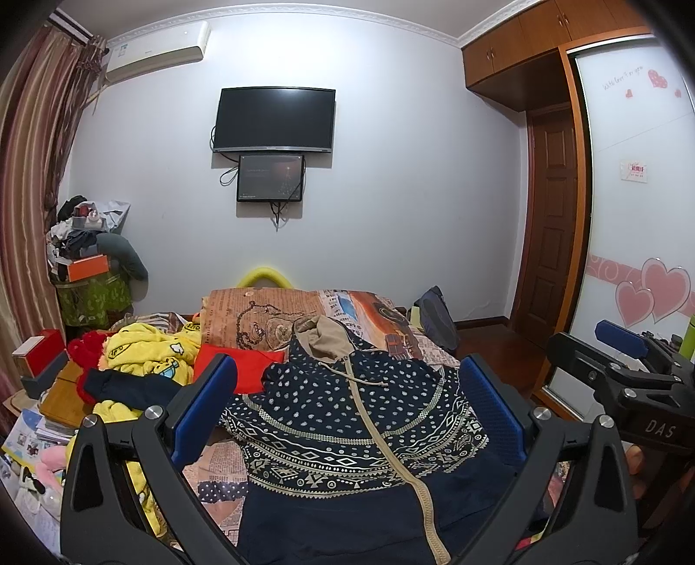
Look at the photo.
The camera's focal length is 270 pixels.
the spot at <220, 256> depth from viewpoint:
1.55 m
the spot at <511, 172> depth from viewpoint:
1.89 m
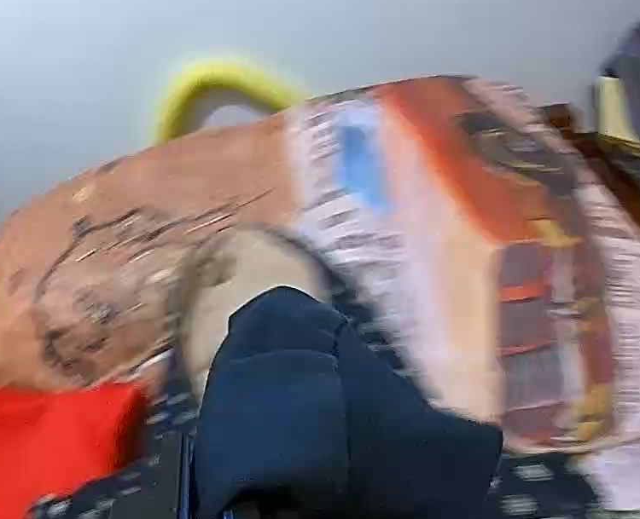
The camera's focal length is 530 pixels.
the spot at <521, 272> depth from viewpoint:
0.47 m
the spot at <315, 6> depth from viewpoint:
1.20 m
